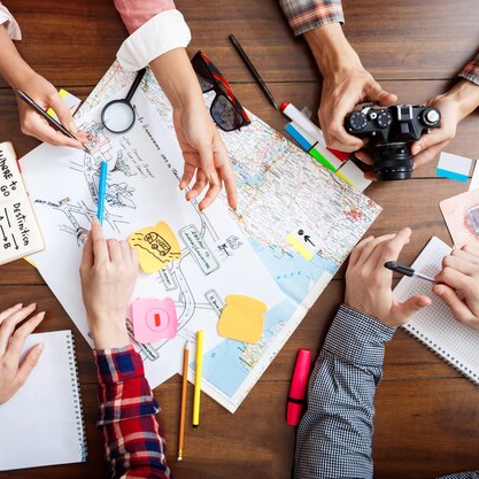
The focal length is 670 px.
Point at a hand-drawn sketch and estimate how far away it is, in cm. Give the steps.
Location: (133, 215)
Edge pixels: (46, 144), (276, 302)
Apparent span = √((276 - 46)² + (302 - 144)²) = 279 px
Actual span ≈ 43.5 cm
Depth = focal length × actual span / apparent span = 670 × 43.5 / 279 = 104.5 cm
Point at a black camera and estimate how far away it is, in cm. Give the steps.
Location: (392, 134)
Edge pixels: (349, 133), (440, 120)
Apparent span = √((440 - 349)² + (133 - 120)²) = 92 px
Actual span ≈ 13.2 cm
Depth = focal length × actual span / apparent span = 670 × 13.2 / 92 = 96.1 cm
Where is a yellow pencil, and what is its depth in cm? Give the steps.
Location: (183, 400)
Edge pixels: (179, 460), (187, 341)
Apparent span = √((187 - 179)² + (460 - 341)²) = 119 px
Actual span ≈ 18.1 cm
Depth = focal length × actual span / apparent span = 670 × 18.1 / 119 = 101.9 cm
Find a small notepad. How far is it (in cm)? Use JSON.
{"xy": [447, 329], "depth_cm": 102.9}
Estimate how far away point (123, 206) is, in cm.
104.4
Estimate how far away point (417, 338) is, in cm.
103.3
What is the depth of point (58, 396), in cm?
102.9
